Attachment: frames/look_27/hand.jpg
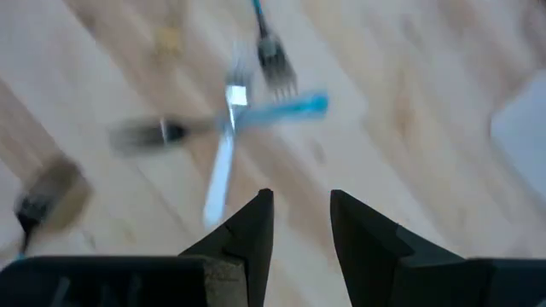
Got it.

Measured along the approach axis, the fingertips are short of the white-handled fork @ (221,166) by 151 mm.
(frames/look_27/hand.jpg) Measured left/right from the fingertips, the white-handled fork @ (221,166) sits 66 mm to the left.
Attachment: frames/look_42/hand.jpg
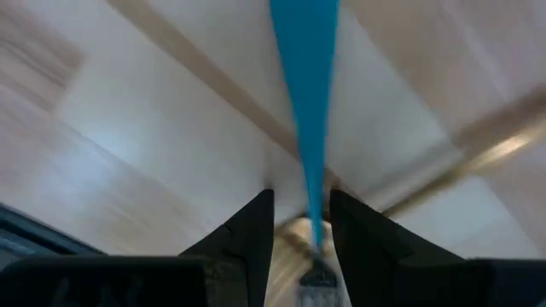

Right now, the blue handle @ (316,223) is 11 mm from the gripper tips.
